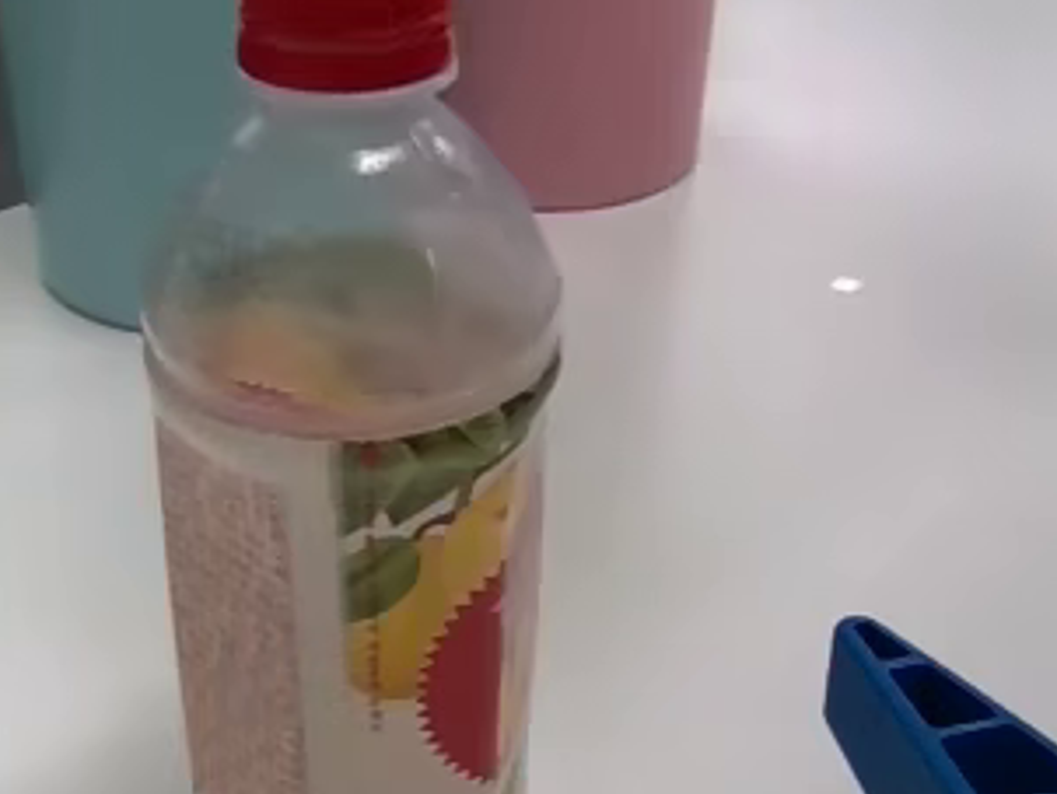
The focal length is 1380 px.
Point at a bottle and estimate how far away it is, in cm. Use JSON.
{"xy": [351, 557], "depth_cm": 21.0}
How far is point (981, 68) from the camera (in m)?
0.715
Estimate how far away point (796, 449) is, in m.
0.426
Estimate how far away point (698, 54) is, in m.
0.582
